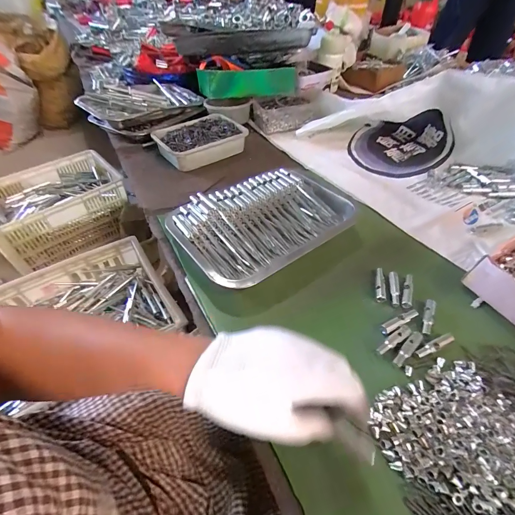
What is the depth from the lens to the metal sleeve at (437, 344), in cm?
32.7
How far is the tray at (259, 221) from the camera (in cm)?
44.5
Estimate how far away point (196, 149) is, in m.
0.61
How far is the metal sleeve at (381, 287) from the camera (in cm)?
38.8
